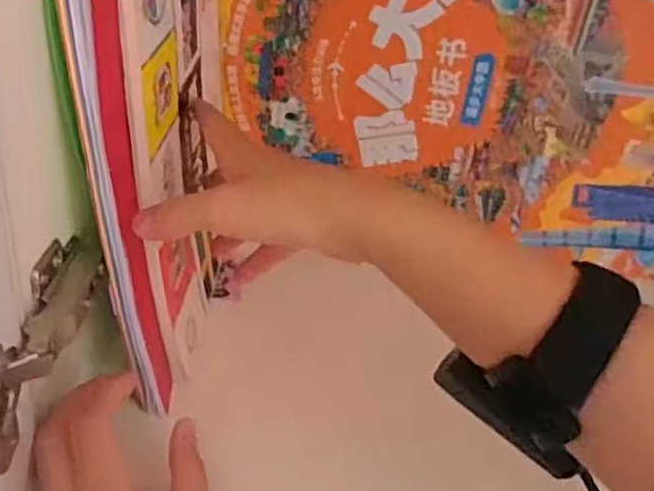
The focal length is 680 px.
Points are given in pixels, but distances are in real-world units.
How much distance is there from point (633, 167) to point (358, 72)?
21.2 centimetres

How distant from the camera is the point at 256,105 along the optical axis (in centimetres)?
51.8

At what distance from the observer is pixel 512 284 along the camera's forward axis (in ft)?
0.898

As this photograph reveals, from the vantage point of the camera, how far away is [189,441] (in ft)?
1.164

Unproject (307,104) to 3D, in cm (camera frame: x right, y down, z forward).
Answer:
(-1.6, -10.9, 51.5)

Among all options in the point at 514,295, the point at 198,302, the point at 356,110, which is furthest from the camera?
the point at 356,110

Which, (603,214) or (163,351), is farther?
(603,214)

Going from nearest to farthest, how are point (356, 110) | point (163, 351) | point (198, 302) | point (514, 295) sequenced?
point (514, 295) → point (163, 351) → point (198, 302) → point (356, 110)

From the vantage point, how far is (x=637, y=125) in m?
0.500

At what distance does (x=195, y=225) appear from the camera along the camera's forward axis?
31.1 cm

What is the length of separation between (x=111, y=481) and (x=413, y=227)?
174 mm

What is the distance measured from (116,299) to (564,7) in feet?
1.120

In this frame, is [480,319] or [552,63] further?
[552,63]

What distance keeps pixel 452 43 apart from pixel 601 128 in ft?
0.411

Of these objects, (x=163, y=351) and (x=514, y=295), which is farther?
(x=163, y=351)

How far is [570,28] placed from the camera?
1.517 ft

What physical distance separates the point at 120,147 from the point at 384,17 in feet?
0.766

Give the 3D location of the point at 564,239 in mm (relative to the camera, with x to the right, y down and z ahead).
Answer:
(184, -8, 563)

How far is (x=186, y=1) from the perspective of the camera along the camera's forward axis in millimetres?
369

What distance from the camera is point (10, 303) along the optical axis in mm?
283

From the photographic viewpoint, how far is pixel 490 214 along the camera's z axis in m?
0.555

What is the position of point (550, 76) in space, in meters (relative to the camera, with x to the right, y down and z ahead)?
(0.154, -0.120, 0.483)

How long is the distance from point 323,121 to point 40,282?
0.271 metres
